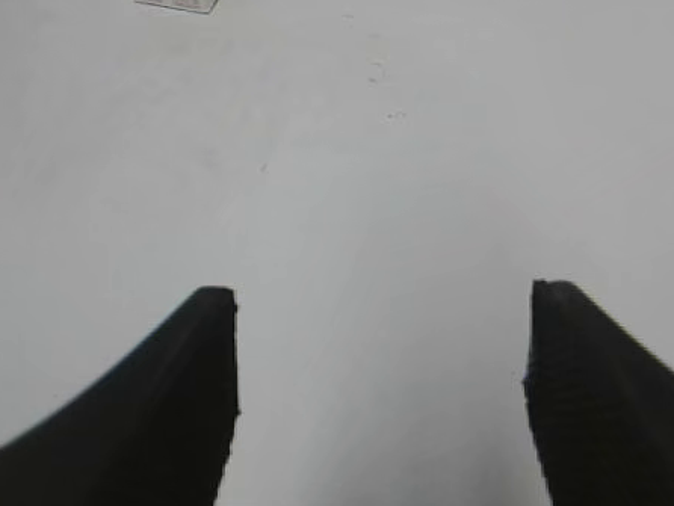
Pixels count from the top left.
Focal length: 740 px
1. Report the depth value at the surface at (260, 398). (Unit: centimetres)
about 36.3 centimetres
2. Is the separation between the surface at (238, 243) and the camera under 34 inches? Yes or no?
yes
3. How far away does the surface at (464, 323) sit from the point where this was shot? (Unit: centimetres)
about 38.1 centimetres
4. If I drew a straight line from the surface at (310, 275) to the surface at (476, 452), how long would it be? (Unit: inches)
about 4.8 inches
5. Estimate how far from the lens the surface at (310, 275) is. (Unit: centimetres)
about 39.7 centimetres
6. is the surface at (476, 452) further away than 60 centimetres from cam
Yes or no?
no
